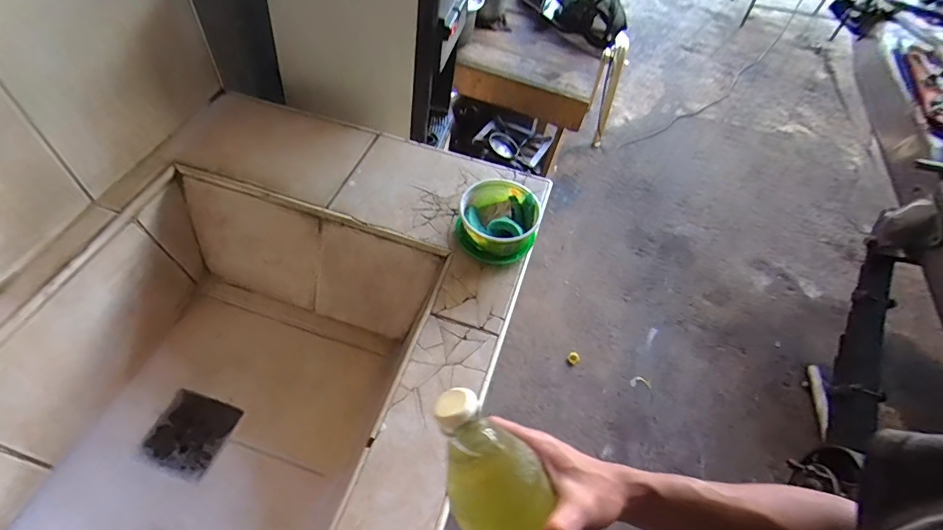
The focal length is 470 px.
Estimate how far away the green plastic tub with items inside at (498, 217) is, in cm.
66.2
